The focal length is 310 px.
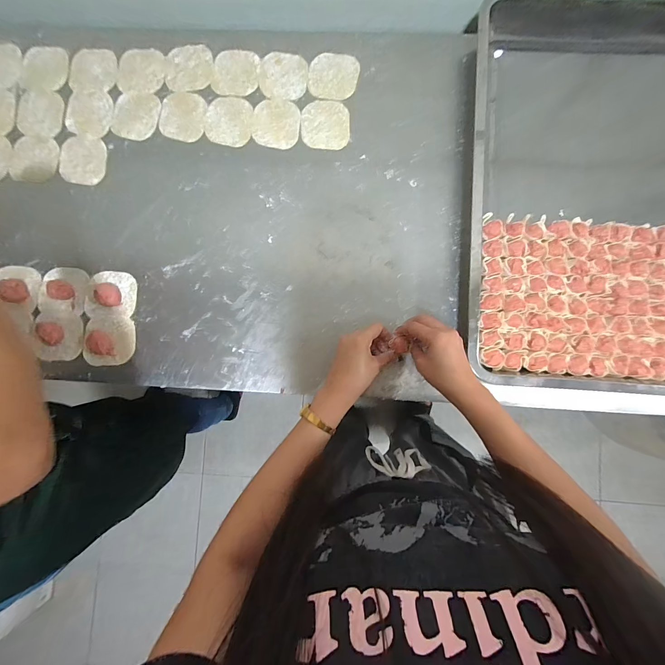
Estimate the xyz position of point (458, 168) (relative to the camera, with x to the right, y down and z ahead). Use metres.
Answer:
(0.203, -0.264, 0.491)

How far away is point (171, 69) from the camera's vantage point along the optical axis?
51.2 centimetres

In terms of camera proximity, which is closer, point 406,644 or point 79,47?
point 406,644

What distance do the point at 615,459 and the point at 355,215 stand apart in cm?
162.1

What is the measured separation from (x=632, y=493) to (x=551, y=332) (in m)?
1.464

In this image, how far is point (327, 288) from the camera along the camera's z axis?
0.485m

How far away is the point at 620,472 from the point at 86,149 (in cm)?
206.5

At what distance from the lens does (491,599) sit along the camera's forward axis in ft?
0.523

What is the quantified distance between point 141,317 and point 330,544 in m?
0.451

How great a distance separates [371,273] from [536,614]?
1.350 ft

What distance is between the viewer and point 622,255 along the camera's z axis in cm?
44.5

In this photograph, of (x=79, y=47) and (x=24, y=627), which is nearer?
(x=79, y=47)

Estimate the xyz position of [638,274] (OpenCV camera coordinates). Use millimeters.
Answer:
(441, -84, 439)

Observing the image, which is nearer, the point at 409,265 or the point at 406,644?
the point at 406,644

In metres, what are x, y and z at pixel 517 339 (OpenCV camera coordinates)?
(0.265, 0.009, 0.437)

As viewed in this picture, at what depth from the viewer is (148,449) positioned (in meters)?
0.661

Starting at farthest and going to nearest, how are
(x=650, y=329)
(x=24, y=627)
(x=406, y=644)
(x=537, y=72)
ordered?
(x=24, y=627), (x=537, y=72), (x=650, y=329), (x=406, y=644)

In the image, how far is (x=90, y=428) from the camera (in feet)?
1.751

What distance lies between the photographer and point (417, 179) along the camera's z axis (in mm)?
492

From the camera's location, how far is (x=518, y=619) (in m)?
0.151

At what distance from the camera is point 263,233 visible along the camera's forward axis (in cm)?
49.1

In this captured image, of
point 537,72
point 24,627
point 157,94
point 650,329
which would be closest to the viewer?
point 650,329

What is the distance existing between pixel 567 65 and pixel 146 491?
1164mm
